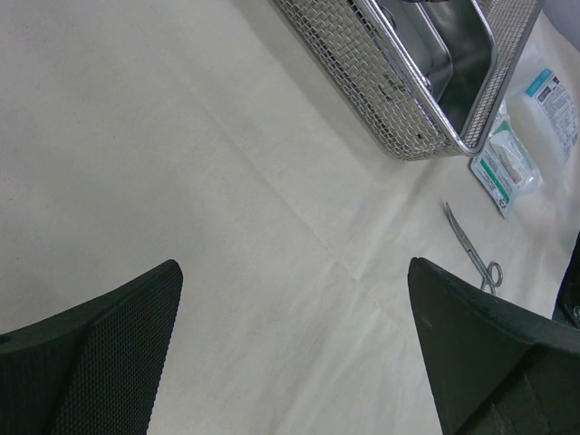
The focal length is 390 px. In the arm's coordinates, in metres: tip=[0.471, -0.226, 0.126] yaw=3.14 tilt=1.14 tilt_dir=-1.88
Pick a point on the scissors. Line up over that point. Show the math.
Scissors: pixel (487, 271)
Where the gripper would land: (199, 275)
Offset right in the picture ≈ 0.330 m
Offset up in the picture ≈ 0.010 m
Picture right, in the arm's axes = (cos(yaw), sin(yaw)) = (cos(3.14), sin(3.14)) = (-1.000, 0.002)
Picture up, in the arm's axes = (-sin(yaw), cos(yaw)) = (-0.002, -1.000)
Move = offset right × picture right + offset up × picture up = 0.330 × (-1.000, 0.002) + 0.010 × (-0.002, -1.000) = (-0.330, -0.009) m
New position = tip + move = (0.471, -0.226) + (-0.330, -0.009) = (0.141, -0.235) m
Length of the move = √((-0.330)² + (-0.009)²) = 0.330 m
Already lined up (within 0.02 m)? 0.330 ≥ 0.02, so no
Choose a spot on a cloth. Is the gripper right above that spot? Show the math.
Cloth: pixel (137, 133)
Where the gripper would land: (199, 275)
Offset right in the picture ≈ -0.041 m
Offset up in the picture ≈ 0.078 m
Picture right, in the arm's axes = (cos(yaw), sin(yaw)) = (cos(3.14), sin(3.14)) = (-1.000, 0.002)
Picture up, in the arm's axes = (-sin(yaw), cos(yaw)) = (-0.002, -1.000)
Move = offset right × picture right + offset up × picture up = -0.041 × (-1.000, 0.002) + 0.078 × (-0.002, -1.000) = (0.041, -0.078) m
New position = tip + move = (0.471, -0.226) + (0.041, -0.078) = (0.512, -0.304) m
Length of the move = √(0.041² + (-0.078)²) = 0.088 m
Lined up (within 0.02 m)? 0.088 ≥ 0.02, so no
